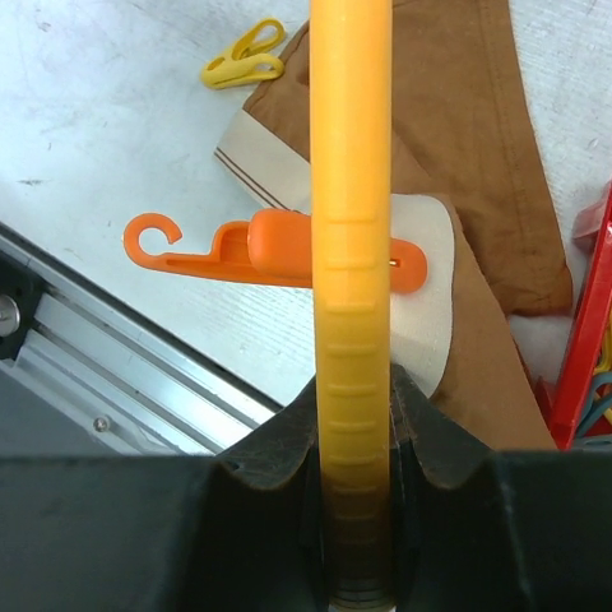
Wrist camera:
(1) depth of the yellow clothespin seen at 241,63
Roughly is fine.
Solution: around 29cm
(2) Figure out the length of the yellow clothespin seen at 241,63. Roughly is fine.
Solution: around 5cm
